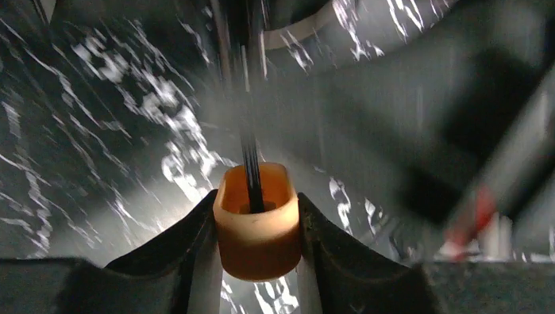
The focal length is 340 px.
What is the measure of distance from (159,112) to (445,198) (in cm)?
29.5

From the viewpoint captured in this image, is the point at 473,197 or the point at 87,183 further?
the point at 87,183

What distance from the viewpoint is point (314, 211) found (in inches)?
4.62

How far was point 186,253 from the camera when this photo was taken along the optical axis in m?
0.081

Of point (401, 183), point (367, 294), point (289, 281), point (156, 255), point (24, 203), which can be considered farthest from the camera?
point (289, 281)

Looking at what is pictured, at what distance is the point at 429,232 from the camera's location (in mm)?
101

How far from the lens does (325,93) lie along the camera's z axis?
0.318 feet

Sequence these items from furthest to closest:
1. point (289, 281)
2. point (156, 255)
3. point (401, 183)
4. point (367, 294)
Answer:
1. point (289, 281)
2. point (401, 183)
3. point (156, 255)
4. point (367, 294)

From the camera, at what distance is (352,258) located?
7.9 cm

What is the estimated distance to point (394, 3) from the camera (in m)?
0.478

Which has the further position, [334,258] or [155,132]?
[155,132]

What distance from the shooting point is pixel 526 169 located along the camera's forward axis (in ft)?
0.308

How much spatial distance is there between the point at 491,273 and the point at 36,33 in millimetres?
372

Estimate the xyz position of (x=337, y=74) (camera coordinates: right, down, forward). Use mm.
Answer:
(17, -23, 95)

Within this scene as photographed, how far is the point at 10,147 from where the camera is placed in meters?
0.283

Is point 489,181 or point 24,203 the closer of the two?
point 489,181

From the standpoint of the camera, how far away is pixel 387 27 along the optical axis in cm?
47.1

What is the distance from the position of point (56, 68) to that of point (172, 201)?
161 millimetres

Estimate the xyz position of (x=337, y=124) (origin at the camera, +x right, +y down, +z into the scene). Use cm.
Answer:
(1.7, -0.9, 9.9)

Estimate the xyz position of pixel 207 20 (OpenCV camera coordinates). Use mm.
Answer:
(-75, -146, 363)

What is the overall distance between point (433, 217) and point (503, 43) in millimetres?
50

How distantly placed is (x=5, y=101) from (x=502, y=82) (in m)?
0.350

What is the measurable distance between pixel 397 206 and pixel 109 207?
287 mm
